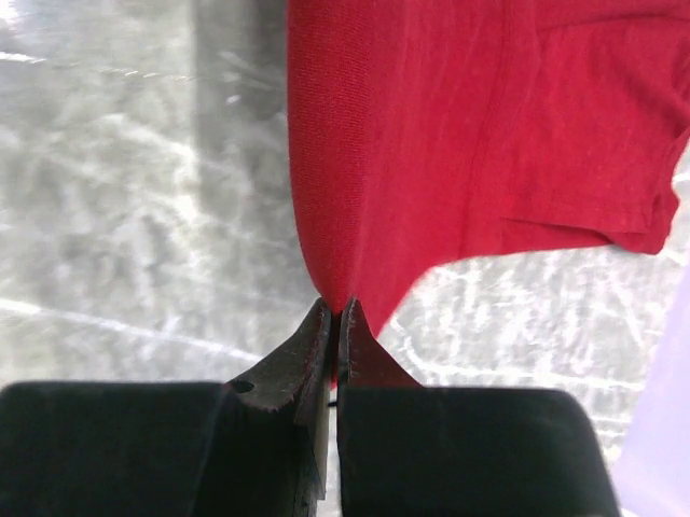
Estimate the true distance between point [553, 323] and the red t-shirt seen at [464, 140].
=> 8 inches.
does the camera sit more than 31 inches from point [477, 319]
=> No.
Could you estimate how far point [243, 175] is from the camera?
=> 9 inches.
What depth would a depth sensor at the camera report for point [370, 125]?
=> 6 inches.
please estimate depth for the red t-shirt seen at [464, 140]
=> 11 inches.
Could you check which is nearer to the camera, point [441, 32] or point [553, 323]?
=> Point [441, 32].
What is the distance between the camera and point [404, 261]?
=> 11 inches.
